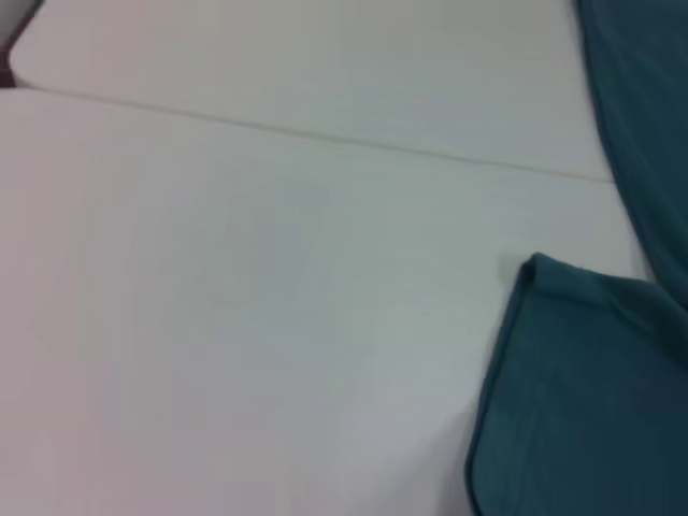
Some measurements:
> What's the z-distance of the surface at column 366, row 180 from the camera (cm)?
32.5
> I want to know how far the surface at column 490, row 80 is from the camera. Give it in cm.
39.4
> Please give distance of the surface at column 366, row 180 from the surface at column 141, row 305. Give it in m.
0.126
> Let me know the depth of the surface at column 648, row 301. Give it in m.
0.292
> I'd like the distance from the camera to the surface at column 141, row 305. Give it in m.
0.262
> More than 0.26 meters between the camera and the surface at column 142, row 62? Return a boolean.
true
